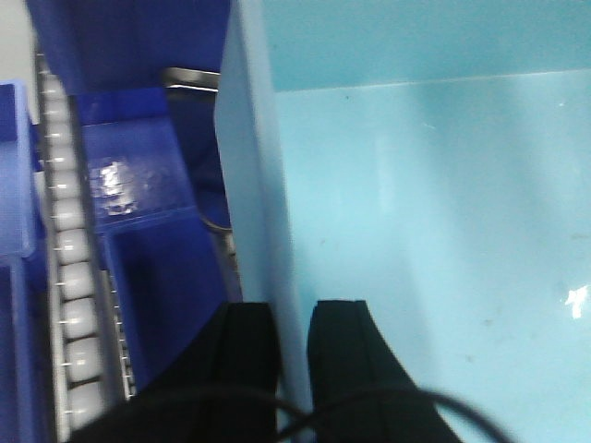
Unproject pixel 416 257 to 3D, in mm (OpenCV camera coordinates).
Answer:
(62, 26, 216)

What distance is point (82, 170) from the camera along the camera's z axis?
20.33 inches

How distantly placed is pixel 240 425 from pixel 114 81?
0.466 meters

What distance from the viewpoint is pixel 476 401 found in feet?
0.677

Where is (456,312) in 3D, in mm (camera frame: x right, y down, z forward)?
(80, 51, 213)

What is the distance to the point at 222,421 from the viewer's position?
7.2 cm

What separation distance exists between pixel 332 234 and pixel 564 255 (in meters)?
0.114

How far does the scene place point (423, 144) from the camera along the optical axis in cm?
22.4

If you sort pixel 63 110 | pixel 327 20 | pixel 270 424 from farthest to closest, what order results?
pixel 63 110 → pixel 327 20 → pixel 270 424

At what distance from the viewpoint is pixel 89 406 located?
14.65 inches

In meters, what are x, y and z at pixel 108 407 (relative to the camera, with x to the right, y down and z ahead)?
(-0.139, 0.163, 0.367)

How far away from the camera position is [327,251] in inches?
8.44

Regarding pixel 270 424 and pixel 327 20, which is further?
pixel 327 20

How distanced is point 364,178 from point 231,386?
0.153 metres

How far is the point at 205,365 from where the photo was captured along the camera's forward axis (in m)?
0.083

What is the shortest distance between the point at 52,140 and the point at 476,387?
49.2cm

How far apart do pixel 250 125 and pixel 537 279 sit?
17.4 centimetres

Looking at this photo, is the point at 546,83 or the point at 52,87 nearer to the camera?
the point at 546,83

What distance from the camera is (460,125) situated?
22.8 cm

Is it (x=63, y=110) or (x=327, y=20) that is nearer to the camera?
(x=327, y=20)

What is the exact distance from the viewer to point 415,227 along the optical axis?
218 millimetres

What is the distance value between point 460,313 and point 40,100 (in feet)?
1.737

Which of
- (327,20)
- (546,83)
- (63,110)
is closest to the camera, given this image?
(327,20)
